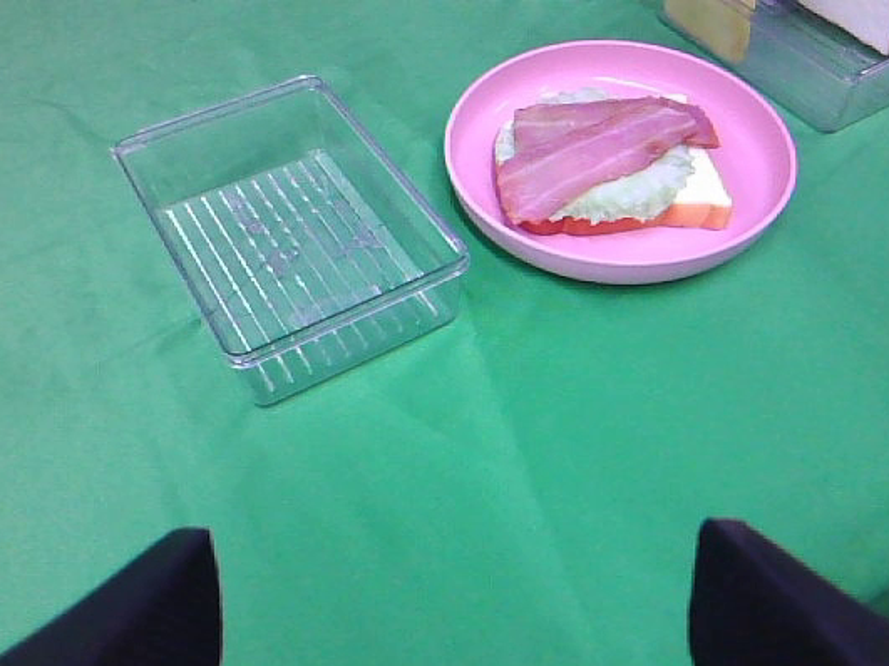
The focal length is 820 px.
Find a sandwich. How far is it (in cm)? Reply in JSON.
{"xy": [591, 163], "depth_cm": 49.1}
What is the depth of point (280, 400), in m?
0.43
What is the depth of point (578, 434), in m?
0.41
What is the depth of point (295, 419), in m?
0.42
